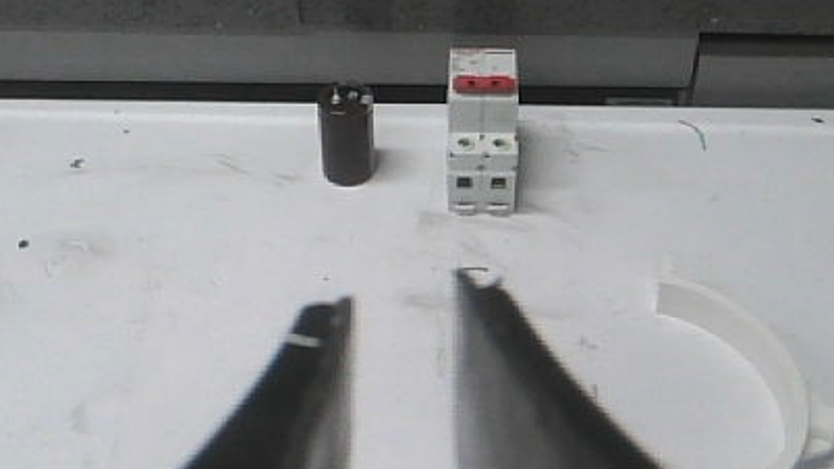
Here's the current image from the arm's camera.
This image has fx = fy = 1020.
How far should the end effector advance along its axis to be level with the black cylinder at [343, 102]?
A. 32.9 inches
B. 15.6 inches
B

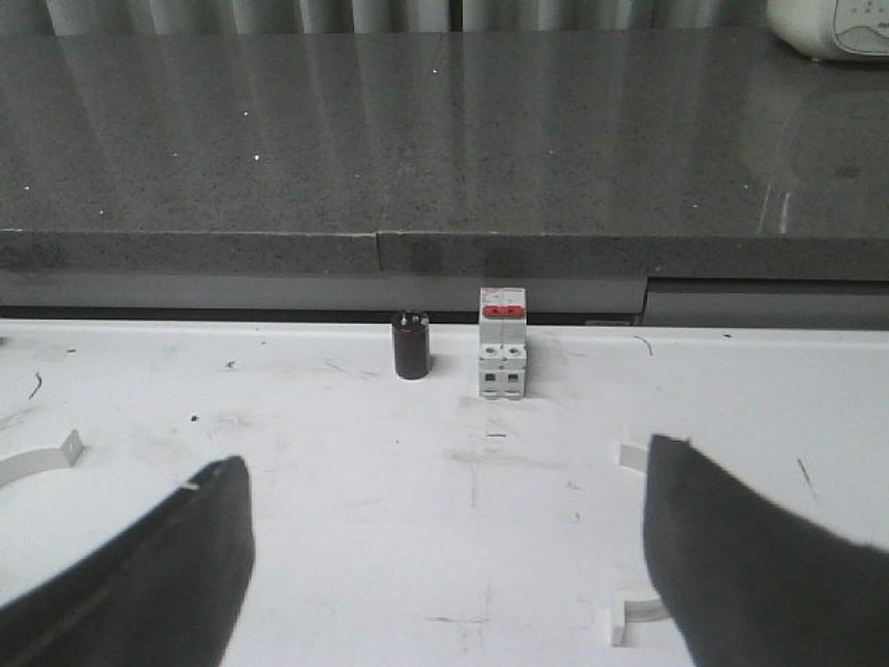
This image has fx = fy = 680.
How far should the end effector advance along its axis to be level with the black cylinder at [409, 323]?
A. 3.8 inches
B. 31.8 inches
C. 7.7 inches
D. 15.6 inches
D

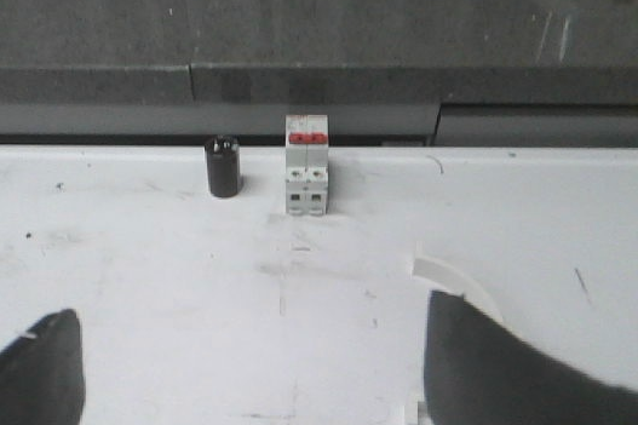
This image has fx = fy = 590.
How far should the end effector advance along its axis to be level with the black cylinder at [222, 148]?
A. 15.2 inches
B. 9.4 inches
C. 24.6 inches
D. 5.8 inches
A

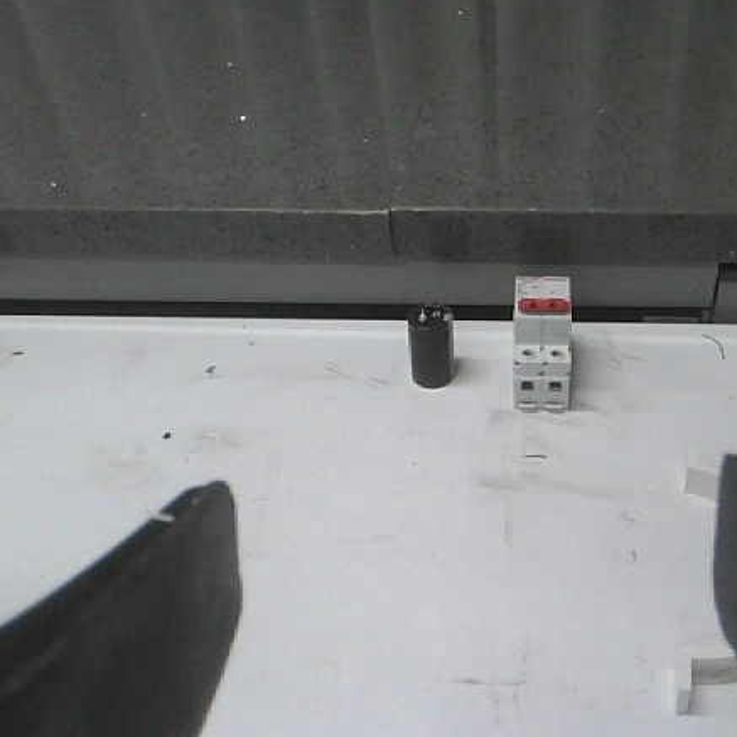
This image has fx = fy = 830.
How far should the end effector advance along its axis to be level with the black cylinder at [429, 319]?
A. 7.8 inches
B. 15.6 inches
B

